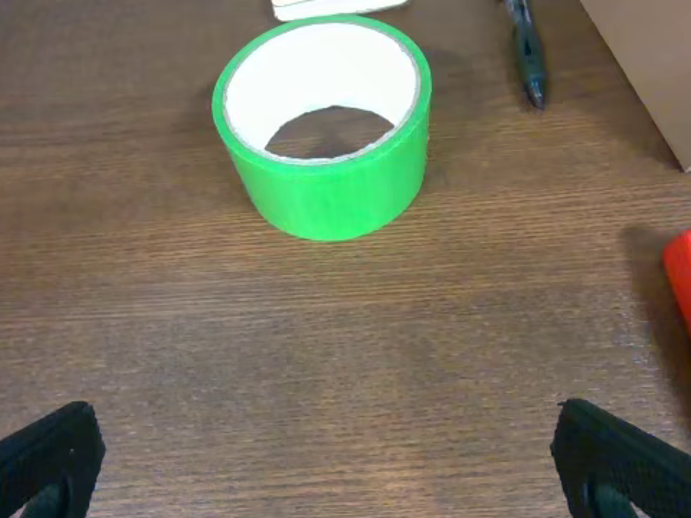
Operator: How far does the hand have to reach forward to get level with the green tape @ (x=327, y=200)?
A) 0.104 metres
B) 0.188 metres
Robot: A
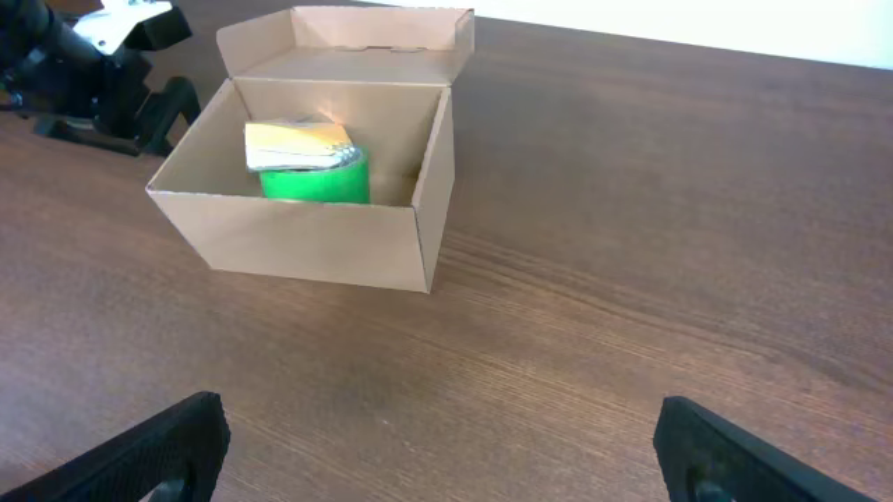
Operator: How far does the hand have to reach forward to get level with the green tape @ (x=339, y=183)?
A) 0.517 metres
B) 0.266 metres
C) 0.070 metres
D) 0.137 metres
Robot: B
